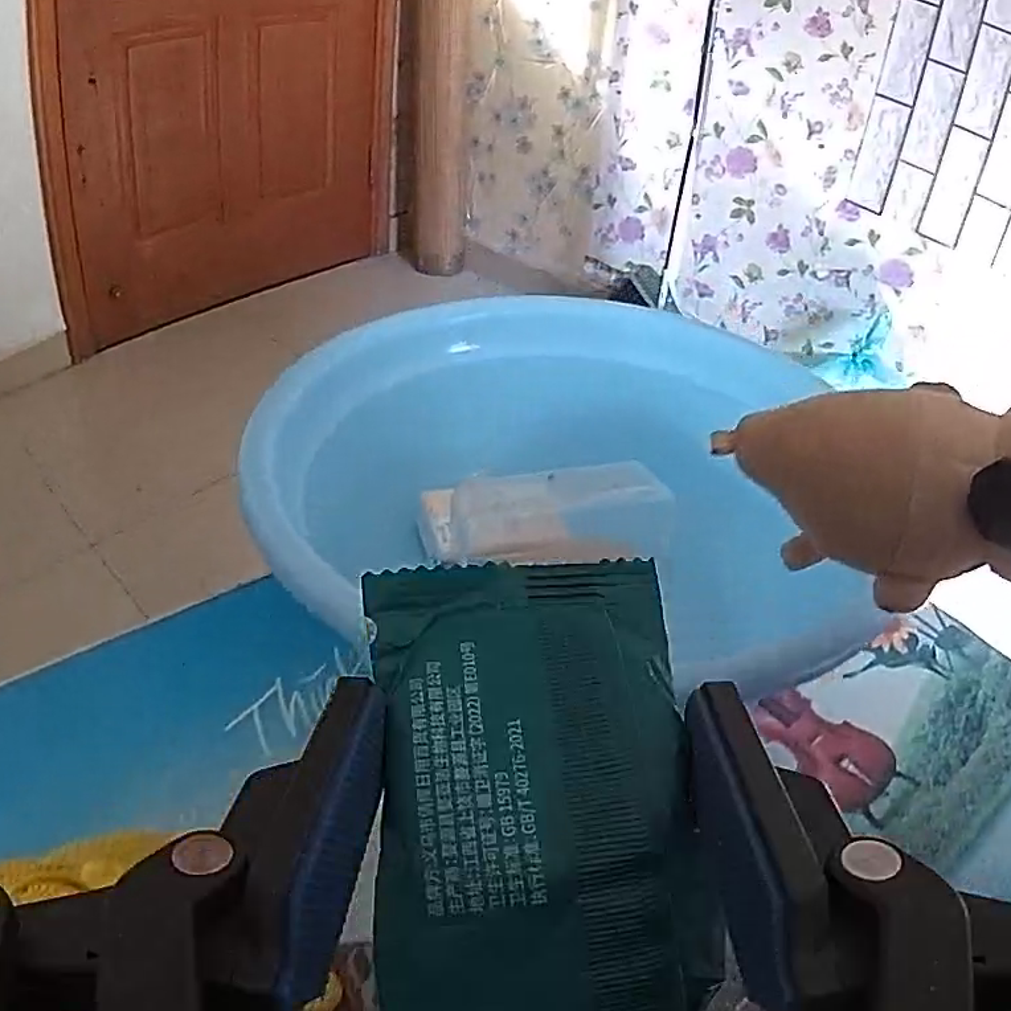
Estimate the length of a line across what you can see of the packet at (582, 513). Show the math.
True span ≈ 10.9 cm
Endpoints: (419, 526), (673, 506)
Span in pixels = √((673 − 419)² + (526 − 506)²) = 255 px
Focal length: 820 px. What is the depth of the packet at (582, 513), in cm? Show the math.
Depth = focal length × true span / span in pixels = 820 × 10.9 / 255 = 35.1 cm
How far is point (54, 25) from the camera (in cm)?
112.4
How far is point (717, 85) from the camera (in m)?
1.38
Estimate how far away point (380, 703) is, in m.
0.11
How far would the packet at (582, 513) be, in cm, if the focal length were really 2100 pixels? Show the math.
Depth = focal length × true span / span in pixels = 2100 × 10.9 / 255 = 89.8 cm
